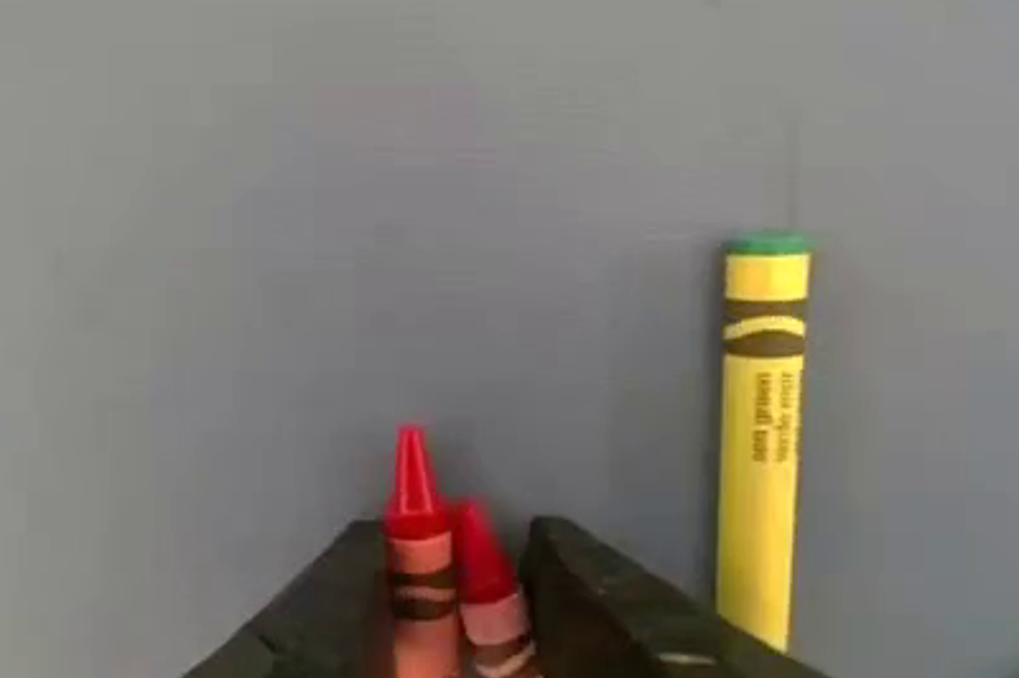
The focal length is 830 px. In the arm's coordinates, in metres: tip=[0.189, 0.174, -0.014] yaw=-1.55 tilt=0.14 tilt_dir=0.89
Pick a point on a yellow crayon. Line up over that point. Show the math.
Yellow crayon: pixel (765, 434)
Going straight down, the gripper lands at: (475, 560)
Offset right in the picture ≈ 0.031 m
Offset up in the picture ≈ 0.020 m
Picture right, in the arm's axes = (cos(yaw), sin(yaw)) = (cos(-1.55), sin(-1.55)) = (0.021, -1.000)
Picture up, in the arm's axes = (-sin(yaw), cos(yaw)) = (1.000, 0.021)
Move = offset right × picture right + offset up × picture up = 0.031 × (0.021, -1.000) + 0.020 × (1.000, 0.021) = (0.021, -0.031) m
Target = tip + move = (0.189, 0.174) + (0.021, -0.031) = (0.210, 0.143) m
Length of the move = √(0.021² + (-0.031)²) = 0.037 m
Lined up before moving (within 0.02 m)? 0.037 ≥ 0.02, so no
